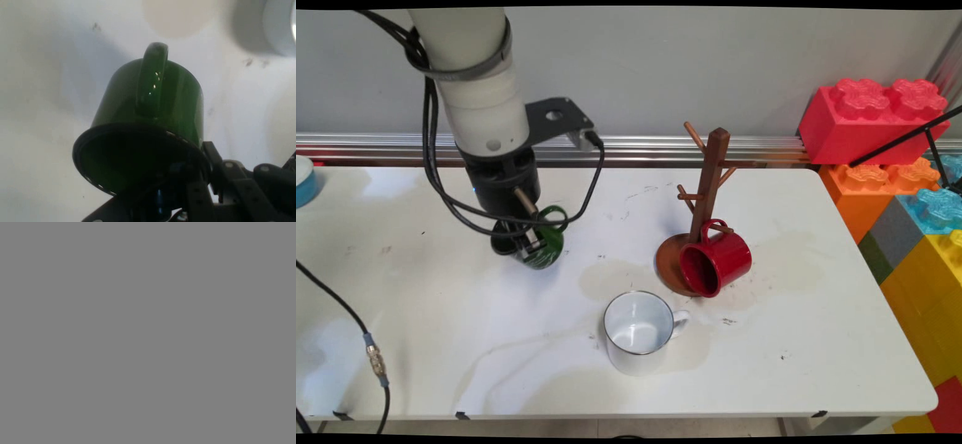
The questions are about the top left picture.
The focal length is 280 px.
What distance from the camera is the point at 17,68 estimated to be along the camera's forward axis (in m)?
0.358

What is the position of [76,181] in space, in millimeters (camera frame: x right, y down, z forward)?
(-105, 104, 413)

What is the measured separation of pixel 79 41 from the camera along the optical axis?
0.344 m

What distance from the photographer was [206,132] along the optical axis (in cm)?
38.1

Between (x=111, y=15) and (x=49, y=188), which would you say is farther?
(x=49, y=188)

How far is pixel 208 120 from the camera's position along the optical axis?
37.6 cm

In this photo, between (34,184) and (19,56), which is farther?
(34,184)

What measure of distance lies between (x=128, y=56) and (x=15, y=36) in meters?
0.139

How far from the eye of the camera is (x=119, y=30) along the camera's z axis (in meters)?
0.339

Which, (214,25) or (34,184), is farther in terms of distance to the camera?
(34,184)

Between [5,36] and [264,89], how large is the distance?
32.9cm

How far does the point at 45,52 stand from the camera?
350mm

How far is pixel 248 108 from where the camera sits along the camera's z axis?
0.369 metres

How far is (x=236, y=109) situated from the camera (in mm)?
370

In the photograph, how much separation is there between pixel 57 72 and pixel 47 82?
20 mm

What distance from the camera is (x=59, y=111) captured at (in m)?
0.378

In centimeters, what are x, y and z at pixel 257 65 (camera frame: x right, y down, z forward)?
(13.7, -5.6, 35.2)

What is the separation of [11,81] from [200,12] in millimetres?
255

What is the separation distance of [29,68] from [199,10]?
0.730ft

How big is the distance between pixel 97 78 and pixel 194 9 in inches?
5.75

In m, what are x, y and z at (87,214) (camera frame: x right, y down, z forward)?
(-0.093, 0.160, 0.432)
